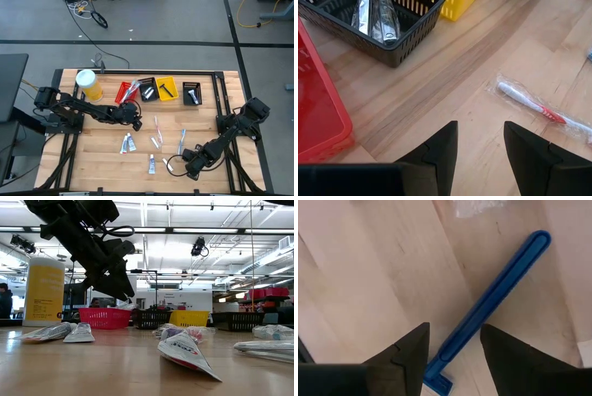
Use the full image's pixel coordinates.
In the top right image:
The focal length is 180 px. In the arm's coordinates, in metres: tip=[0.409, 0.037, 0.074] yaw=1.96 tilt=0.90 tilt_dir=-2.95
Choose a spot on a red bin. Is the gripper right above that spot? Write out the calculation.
Red bin: at (312, 109)
Going straight down, the gripper lands at: (457, 156)
Gap right in the picture ~ -0.139 m
Gap up in the picture ~ 0.035 m
Picture right, in the arm's axes = (cos(yaw), sin(yaw)) = (cos(1.96), sin(1.96)) = (-0.379, 0.925)
Picture up, in the arm's axes = (-sin(yaw), cos(yaw)) = (-0.925, -0.379)
Move = gap right * picture right + gap up * picture up = -0.139 * (-0.379, 0.925) + 0.035 * (-0.925, -0.379) = (0.020, -0.142) m
Goal = tip + move = (0.409, 0.037) + (0.020, -0.142) = (0.429, -0.105) m
Length of the move = sqrt(0.020**2 + (-0.142)**2) = 0.143 m
Lined up (within 0.02 m)? 0.143 >= 0.02, so no
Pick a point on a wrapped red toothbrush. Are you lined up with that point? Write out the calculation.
Wrapped red toothbrush: at (552, 113)
Going straight down, the gripper lands at: (457, 156)
Gap right in the picture ~ 0.113 m
Gap up in the picture ~ 0.054 m
Picture right, in the arm's axes = (cos(yaw), sin(yaw)) = (cos(1.96), sin(1.96)) = (-0.379, 0.925)
Picture up, in the arm's axes = (-sin(yaw), cos(yaw)) = (-0.925, -0.379)
Move = gap right * picture right + gap up * picture up = 0.113 * (-0.379, 0.925) + 0.054 * (-0.925, -0.379) = (-0.093, 0.084) m
Goal = tip + move = (0.409, 0.037) + (-0.093, 0.084) = (0.316, 0.121) m
Length of the move = sqrt((-0.093)**2 + 0.084**2) = 0.125 m
Lined up (within 0.02 m)? 0.125 >= 0.02, so no
